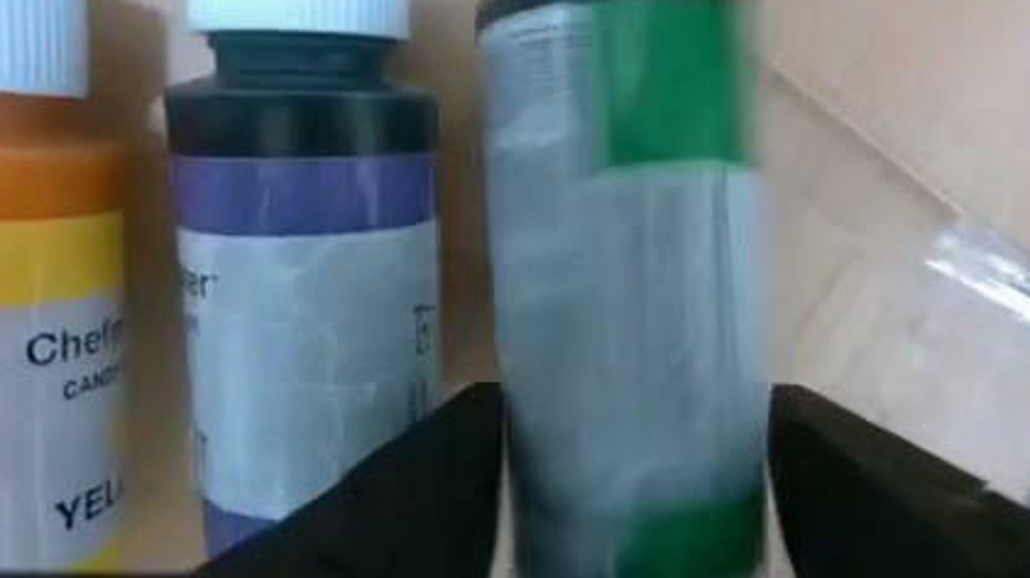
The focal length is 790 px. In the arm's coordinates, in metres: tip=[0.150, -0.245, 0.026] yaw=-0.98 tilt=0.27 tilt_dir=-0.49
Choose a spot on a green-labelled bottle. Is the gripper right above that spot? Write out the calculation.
Green-labelled bottle: pixel (612, 275)
Where the gripper would land: (633, 420)
Offset right in the picture ≈ -0.009 m
Offset up in the picture ≈ 0.024 m
Picture right, in the arm's axes = (cos(yaw), sin(yaw)) = (cos(-0.98), sin(-0.98)) = (0.557, -0.830)
Picture up, in the arm's axes = (-sin(yaw), cos(yaw)) = (0.830, 0.557)
Move = offset right · picture right + offset up · picture up = -0.009 · (0.557, -0.830) + 0.024 · (0.830, 0.557) = (0.015, 0.021) m
Target = tip + move = (0.150, -0.245) + (0.015, 0.021) = (0.165, -0.224) m
Length of the move = √(0.015² + 0.021²) = 0.026 m
Lined up (within 0.02 m)? 0.026 ≥ 0.02, so no
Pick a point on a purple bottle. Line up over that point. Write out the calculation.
Purple bottle: pixel (299, 253)
Where the gripper would land: (633, 420)
Offset right in the picture ≈ -0.043 m
Offset up in the picture ≈ 0.025 m
Picture right, in the arm's axes = (cos(yaw), sin(yaw)) = (cos(-0.98), sin(-0.98)) = (0.557, -0.830)
Picture up, in the arm's axes = (-sin(yaw), cos(yaw)) = (0.830, 0.557)
Move = offset right · picture right + offset up · picture up = -0.043 · (0.557, -0.830) + 0.025 · (0.830, 0.557) = (-0.003, 0.050) m
Target = tip + move = (0.150, -0.245) + (-0.003, 0.050) = (0.147, -0.195) m
Length of the move = √((-0.003)² + 0.050²) = 0.050 m
Lined up before the move (within 0.02 m)? 0.050 ≥ 0.02, so no
